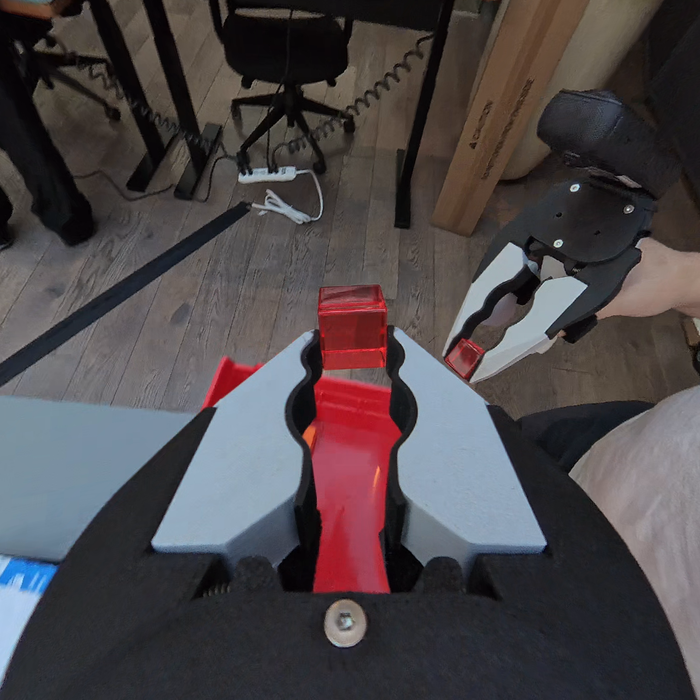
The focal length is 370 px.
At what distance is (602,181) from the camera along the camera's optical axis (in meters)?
0.25

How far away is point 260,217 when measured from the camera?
178.4 cm

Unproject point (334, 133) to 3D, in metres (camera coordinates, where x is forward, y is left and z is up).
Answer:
(2.129, 0.083, 1.205)

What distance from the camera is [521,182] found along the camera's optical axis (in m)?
2.05

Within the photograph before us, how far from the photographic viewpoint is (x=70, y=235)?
1555 millimetres

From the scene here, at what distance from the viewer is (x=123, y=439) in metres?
0.41

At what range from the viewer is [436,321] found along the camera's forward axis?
1576mm

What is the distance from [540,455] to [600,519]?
0.053ft

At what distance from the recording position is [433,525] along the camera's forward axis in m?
0.07

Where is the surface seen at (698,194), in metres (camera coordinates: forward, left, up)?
(2.025, -1.919, 0.847)

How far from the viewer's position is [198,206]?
178.5 cm

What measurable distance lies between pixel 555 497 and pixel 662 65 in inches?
144.48

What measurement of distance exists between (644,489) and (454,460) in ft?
1.13

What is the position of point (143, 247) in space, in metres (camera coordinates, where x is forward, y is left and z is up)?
(1.645, 0.896, 0.440)

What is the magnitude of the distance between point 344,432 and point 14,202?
209.8cm

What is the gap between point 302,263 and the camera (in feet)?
5.49

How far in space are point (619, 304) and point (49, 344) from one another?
5.677 feet

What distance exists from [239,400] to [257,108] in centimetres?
253.9
